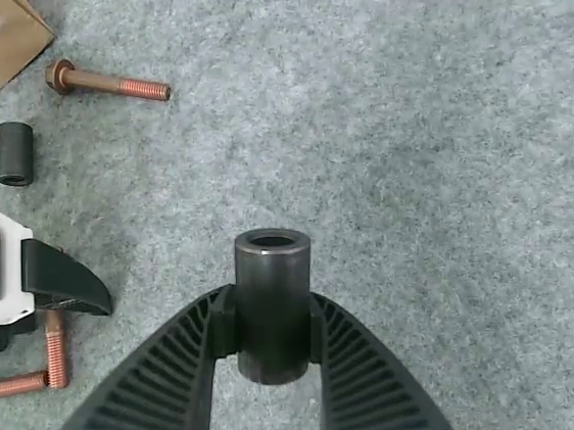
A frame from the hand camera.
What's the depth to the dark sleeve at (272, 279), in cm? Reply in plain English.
Roughly 11.5 cm.
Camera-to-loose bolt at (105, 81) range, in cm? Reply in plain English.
I'd estimate 27.4 cm.
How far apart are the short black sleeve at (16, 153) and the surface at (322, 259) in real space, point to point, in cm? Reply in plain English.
They're about 18.5 cm apart.
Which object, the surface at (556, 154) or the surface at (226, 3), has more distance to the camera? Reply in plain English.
The surface at (226, 3) is further.
